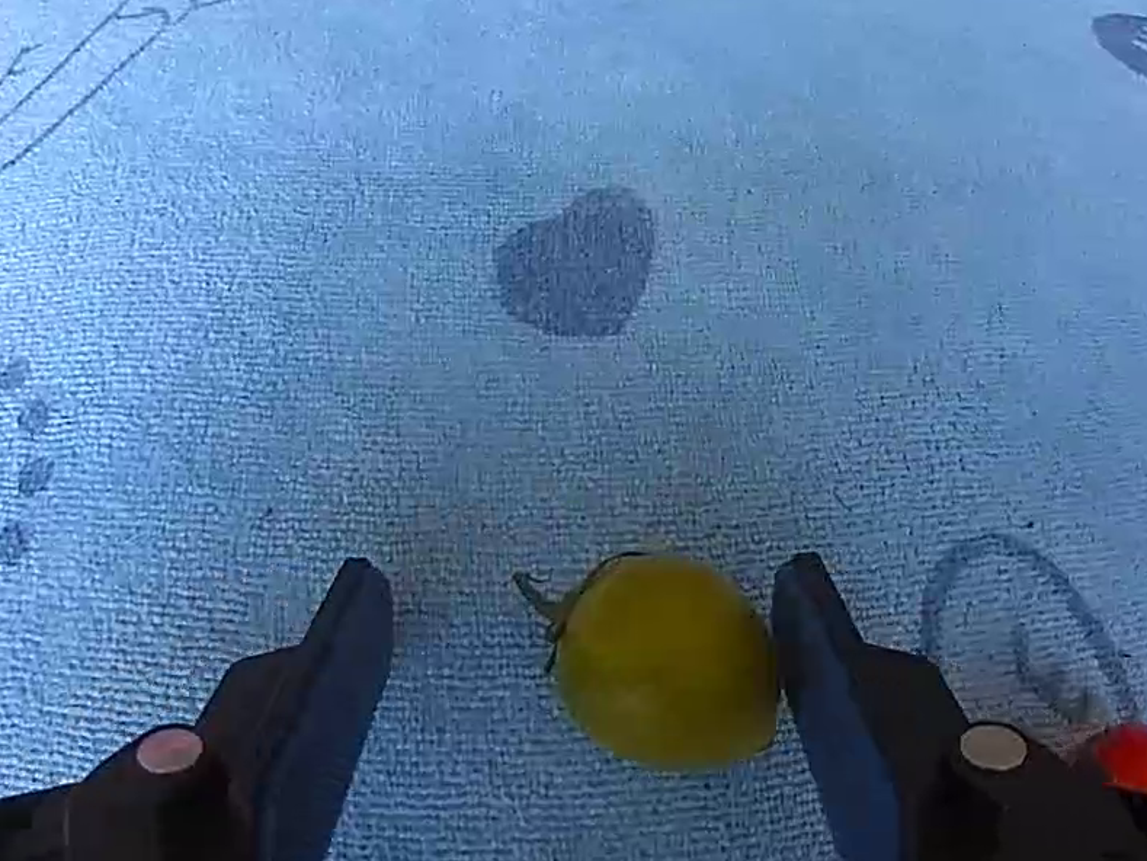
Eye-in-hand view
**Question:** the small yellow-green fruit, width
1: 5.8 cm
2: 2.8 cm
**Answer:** 2

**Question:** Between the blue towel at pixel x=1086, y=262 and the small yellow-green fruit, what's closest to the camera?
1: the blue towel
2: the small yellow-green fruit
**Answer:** 2

